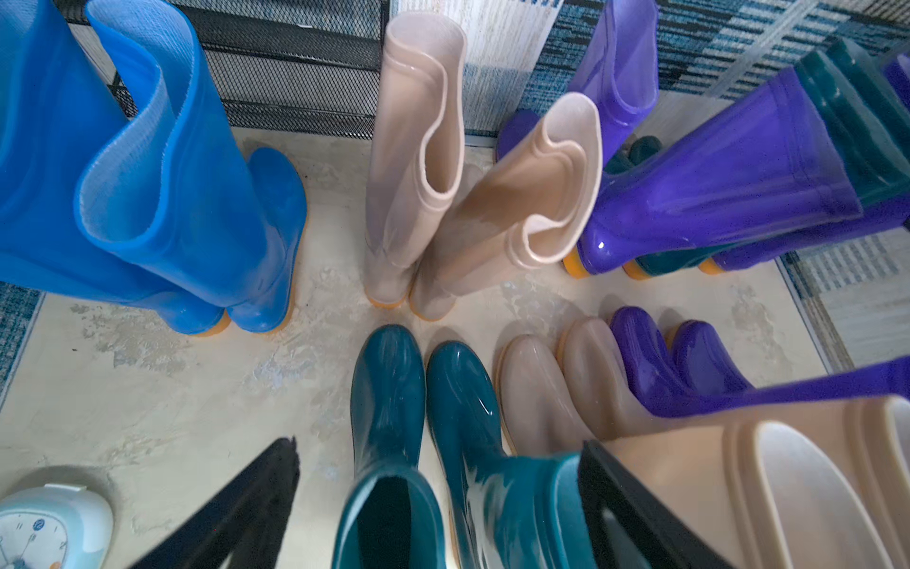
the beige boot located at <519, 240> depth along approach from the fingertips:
112 mm.
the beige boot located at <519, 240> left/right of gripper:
Right.
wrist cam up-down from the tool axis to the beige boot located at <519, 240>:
Up 22 mm.
